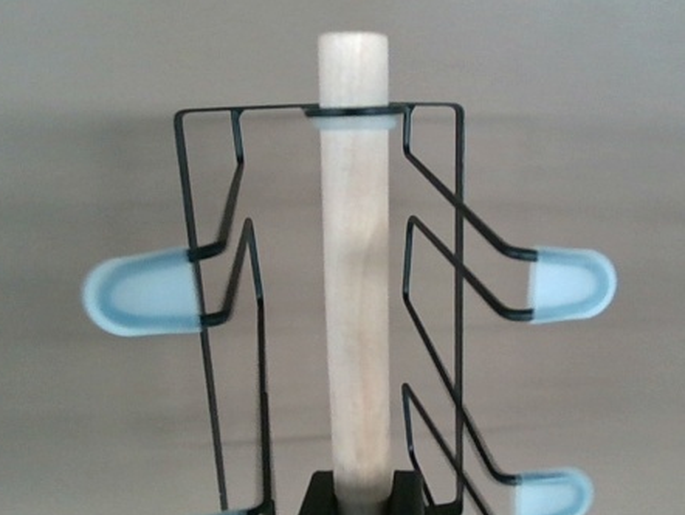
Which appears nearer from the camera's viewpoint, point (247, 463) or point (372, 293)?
point (372, 293)

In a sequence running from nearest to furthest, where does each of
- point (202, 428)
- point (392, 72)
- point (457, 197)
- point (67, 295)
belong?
point (392, 72) < point (457, 197) < point (67, 295) < point (202, 428)

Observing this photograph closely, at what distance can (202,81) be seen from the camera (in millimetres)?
385

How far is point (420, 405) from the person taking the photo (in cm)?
46.1

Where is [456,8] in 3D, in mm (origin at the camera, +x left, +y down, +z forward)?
(-70, -153, 368)

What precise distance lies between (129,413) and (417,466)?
0.226 m

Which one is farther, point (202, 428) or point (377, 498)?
point (202, 428)

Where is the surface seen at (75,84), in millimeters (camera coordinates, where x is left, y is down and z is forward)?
(162, -105, 387)

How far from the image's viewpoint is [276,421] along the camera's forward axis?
46.8 centimetres

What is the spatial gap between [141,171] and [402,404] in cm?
25.1

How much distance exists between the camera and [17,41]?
0.380 metres

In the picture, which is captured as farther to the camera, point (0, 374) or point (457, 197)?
point (0, 374)

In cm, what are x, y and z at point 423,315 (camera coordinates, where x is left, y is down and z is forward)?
(-6.0, 4.3, 43.7)

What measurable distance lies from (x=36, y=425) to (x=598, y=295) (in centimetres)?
45.2

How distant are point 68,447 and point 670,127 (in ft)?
1.635

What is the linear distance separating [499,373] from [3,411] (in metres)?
0.372

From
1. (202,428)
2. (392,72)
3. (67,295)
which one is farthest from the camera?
(202,428)

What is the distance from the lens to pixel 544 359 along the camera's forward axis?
44.8 cm

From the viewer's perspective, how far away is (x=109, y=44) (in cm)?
37.9

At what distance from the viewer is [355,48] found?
0.120m

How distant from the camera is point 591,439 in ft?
1.552

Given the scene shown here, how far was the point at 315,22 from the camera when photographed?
0.372 m

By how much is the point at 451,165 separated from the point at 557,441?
24.8 cm
